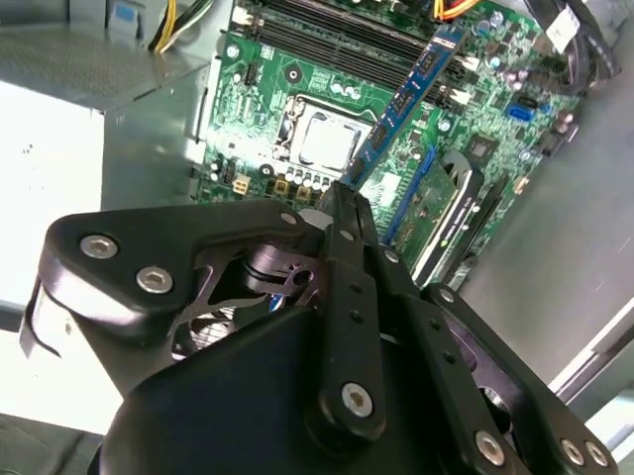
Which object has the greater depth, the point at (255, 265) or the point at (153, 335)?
The point at (255, 265) is the more distant one.

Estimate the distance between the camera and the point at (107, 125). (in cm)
Close to 15.3 cm.

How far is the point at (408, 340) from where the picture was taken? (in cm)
I'd say 9.4 cm.

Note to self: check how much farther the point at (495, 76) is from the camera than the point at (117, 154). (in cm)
Approximately 9.4 cm.

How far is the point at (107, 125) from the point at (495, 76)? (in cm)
They're about 24.2 cm apart.

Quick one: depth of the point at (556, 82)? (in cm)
Approximately 23.8 cm.

